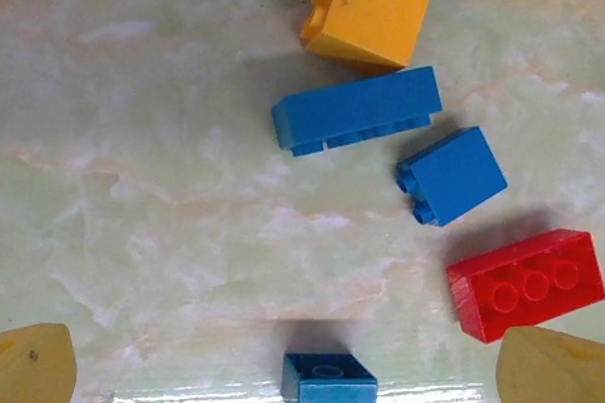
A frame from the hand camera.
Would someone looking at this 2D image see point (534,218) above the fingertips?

Yes.

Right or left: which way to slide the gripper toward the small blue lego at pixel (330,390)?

Right, I think.

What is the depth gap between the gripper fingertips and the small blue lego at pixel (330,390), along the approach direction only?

Around 2.5 inches forward.

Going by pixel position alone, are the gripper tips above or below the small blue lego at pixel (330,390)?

The gripper tips appear above the small blue lego at pixel (330,390) in the image.

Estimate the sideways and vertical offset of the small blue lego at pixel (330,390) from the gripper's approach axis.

The gripper should go 0.7 inches right and 4.1 inches down.

